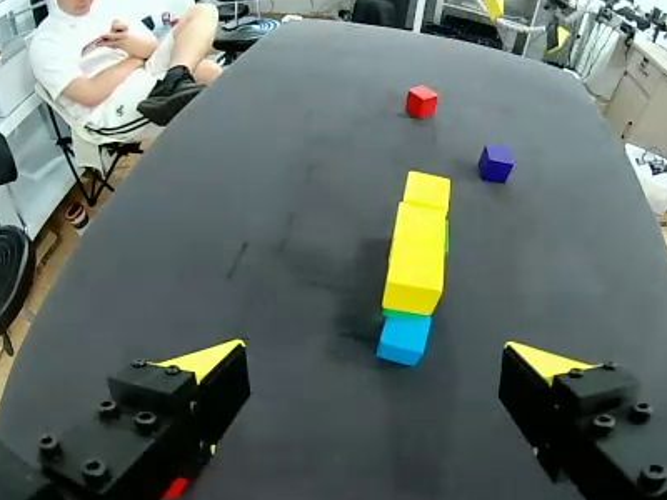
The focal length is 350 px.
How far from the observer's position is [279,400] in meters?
0.23

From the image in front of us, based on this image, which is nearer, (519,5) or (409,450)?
(409,450)

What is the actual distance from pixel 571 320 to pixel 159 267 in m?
0.38

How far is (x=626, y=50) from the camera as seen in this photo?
130.1 centimetres

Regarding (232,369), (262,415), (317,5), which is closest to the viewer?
(232,369)

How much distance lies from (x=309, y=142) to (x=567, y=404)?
0.38 m

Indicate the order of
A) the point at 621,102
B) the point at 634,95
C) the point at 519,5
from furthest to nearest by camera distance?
the point at 519,5, the point at 621,102, the point at 634,95

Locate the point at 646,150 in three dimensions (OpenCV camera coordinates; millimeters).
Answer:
(1784, -535, 1358)

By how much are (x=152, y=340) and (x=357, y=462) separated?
0.18 metres

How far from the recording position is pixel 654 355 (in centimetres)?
22.7

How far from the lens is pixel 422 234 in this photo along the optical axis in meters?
0.21

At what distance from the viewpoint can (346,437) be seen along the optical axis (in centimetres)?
21.6

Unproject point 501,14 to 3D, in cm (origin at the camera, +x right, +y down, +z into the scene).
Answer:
(17.9, -25.8, 28.9)

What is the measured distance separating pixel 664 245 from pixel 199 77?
1.20 m

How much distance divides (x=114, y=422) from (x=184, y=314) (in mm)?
219

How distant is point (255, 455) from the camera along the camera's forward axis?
0.679ft

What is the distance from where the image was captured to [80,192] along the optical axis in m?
1.33

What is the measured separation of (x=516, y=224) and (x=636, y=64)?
6.601ft

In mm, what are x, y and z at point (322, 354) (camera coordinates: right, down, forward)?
(-9, 77, 253)

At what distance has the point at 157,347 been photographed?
249mm

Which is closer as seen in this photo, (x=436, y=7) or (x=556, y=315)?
(x=556, y=315)

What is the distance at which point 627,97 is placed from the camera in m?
1.35

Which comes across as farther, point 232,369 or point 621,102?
point 621,102
